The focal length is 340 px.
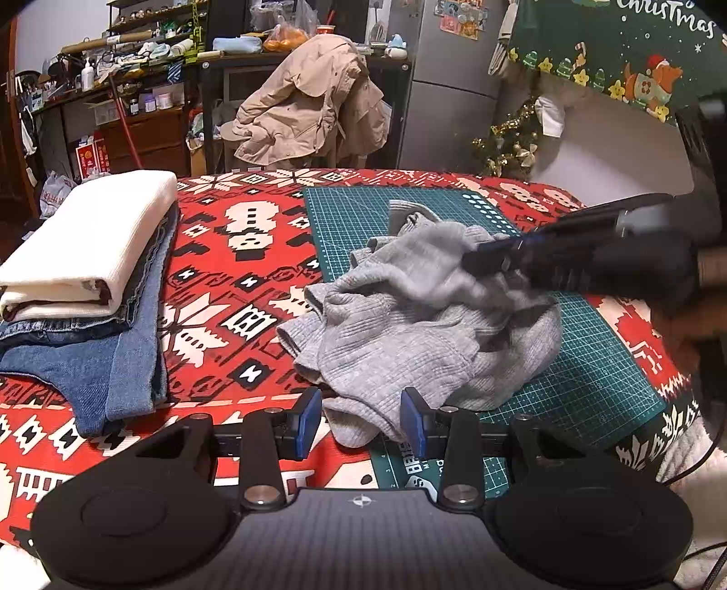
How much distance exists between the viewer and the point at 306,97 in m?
0.92

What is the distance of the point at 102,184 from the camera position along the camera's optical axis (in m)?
0.28

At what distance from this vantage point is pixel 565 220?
0.584 ft

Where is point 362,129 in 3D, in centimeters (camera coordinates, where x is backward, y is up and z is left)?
(-110.2, 68.8, 0.2)

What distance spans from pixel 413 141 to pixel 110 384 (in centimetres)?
171.5

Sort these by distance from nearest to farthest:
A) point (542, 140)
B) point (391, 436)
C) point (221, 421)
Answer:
point (391, 436) < point (221, 421) < point (542, 140)

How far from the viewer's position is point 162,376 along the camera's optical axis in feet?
0.68

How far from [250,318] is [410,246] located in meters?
0.15

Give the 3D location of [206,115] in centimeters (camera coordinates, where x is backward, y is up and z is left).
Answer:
(-123.7, 93.1, 71.5)

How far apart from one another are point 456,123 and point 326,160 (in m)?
0.85

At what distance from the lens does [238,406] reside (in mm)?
210

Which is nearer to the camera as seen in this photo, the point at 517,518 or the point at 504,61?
the point at 517,518

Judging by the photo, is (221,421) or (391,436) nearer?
(391,436)

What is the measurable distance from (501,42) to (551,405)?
5.296ft

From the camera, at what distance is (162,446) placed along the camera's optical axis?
72 millimetres

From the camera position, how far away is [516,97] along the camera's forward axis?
1.30m

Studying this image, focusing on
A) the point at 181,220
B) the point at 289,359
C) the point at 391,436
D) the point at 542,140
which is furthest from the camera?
the point at 542,140

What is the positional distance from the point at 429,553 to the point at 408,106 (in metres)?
1.74

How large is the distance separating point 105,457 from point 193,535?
0.19 metres

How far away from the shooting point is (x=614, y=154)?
0.94 meters

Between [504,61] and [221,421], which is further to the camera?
[504,61]

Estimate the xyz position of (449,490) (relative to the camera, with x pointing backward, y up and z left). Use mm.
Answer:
(-62, -35, -18)

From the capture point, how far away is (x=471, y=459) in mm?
73
